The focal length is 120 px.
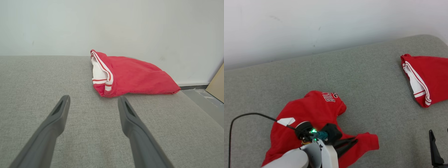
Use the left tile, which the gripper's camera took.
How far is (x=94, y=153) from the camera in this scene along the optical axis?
15.9 cm

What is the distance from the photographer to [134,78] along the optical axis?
291 millimetres

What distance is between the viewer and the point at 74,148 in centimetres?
15.7

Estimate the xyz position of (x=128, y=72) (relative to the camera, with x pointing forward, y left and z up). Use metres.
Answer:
(0.302, -0.038, 0.027)

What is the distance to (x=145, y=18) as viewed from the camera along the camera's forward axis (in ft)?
2.113

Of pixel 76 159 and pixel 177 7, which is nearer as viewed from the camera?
pixel 76 159

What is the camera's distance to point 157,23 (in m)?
0.679

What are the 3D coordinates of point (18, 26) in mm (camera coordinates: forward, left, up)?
(482, 399, 247)

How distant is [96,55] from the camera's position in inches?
12.86

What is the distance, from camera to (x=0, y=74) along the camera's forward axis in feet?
0.807

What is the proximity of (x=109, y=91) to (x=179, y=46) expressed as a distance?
0.740 metres

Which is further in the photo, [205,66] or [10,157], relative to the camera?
[205,66]

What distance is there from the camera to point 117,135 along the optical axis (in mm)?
187

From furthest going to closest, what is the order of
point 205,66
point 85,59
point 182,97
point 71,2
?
1. point 205,66
2. point 71,2
3. point 85,59
4. point 182,97

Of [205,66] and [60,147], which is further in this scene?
[205,66]

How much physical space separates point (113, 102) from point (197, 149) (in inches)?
5.91

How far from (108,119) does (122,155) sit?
0.060m

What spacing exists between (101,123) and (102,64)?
0.519 feet

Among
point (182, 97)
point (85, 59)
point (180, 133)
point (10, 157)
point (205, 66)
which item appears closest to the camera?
point (10, 157)

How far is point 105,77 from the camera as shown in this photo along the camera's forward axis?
10.76 inches

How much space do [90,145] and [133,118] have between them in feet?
0.366

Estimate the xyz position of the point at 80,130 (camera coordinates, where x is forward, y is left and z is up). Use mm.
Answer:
(178, 48, -71)

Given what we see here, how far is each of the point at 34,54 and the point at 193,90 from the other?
118.5cm
